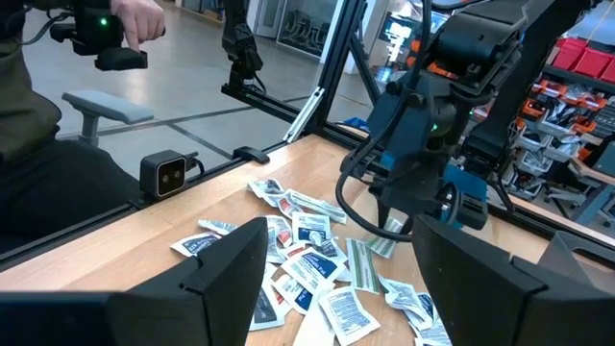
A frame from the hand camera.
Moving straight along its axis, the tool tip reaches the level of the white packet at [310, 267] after 18 cm.
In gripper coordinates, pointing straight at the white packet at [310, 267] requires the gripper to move down.
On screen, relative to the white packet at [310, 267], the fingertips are higher.
